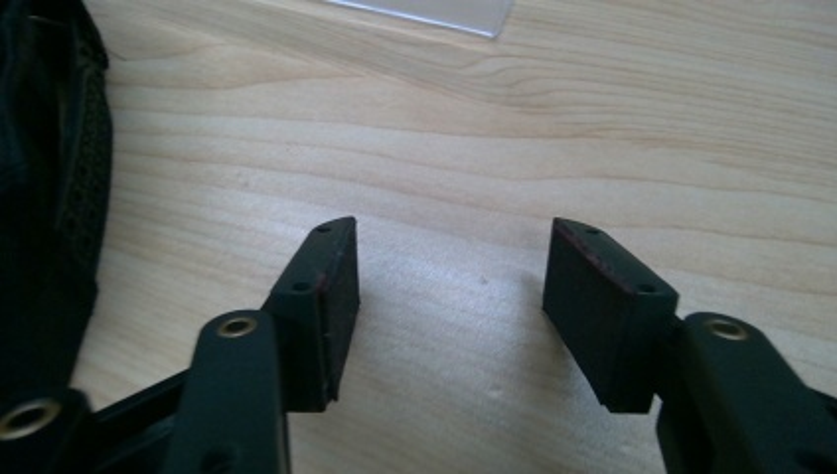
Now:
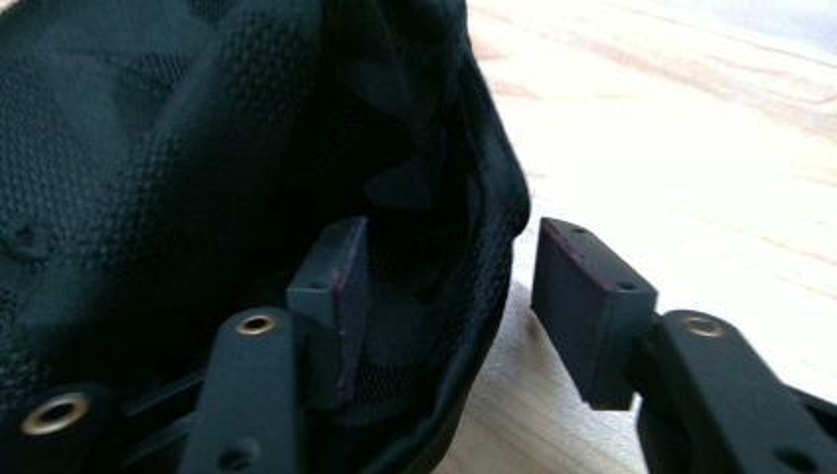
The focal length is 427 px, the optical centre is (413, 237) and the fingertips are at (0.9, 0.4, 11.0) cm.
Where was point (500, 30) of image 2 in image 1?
[185, 28]
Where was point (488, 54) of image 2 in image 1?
[170, 51]
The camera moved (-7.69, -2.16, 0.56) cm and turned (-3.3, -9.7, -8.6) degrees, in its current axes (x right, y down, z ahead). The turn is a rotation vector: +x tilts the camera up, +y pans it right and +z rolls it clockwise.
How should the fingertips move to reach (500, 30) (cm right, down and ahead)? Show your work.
Match in image 1: (185, 28)
Lens distortion: small
With the camera's turn undone = (185, 28) rotated by (3.3, 9.7, 8.6) degrees = (299, -14)
Parallax in x = 299 - 500 = -201 px
Pixels from centre = 299 - 413 = -114 px
Depth = (focal length * move right - pixels from centre * move ahead) / parallax = (427 * (-7.69) - (-114) * 0.56) / (-201) = (-3283.63 - (-63.84)) / (-201) = -3219.79 / (-201) = 16.0 cm
Right of the camera = (x - centre x) * depth / focal length = (500 - 413) * 16.0 / 427 = 3.3 cm
Down from the camera = (y - centre y) * depth / focal length = (30 - 237) * 16.0 / 427 = -7.8 cm
Offset = (right, down, depth) - fingertips = (3.3, -7.8, 16.0) - (0.9, 0.4, 11.0) = (2.4, -8.2, 5.0) cm
Between the fingers? no
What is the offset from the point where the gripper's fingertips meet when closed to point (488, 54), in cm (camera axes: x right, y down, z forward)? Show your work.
Match in image 1: (170, 51)
Lens distortion: small
With the camera's turn undone = (170, 51) rotated by (3.3, 9.7, 8.6) degrees = (283, 8)
Parallax in x = 283 - 488 = -205 px
Pixels from centre = 283 - 413 = -130 px
Depth = (focal length * move right - pixels from centre * move ahead) / parallax = (427 * (-7.69) - (-130) * 0.56) / (-205) = (-3283.63 - (-72.8)) / (-205) = -3210.83 / (-205) = 15.7 cm
Right of the camera = (x - centre x) * depth / focal length = (488 - 413) * 15.7 / 427 = 2.8 cm
Down from the camera = (y - centre y) * depth / focal length = (54 - 237) * 15.7 / 427 = -6.7 cm
Offset = (right, down, depth) - fingertips = (2.8, -6.7, 15.7) - (0.9, 0.4, 11.0) = (1.9, -7.1, 4.7) cm
Between the fingers? no
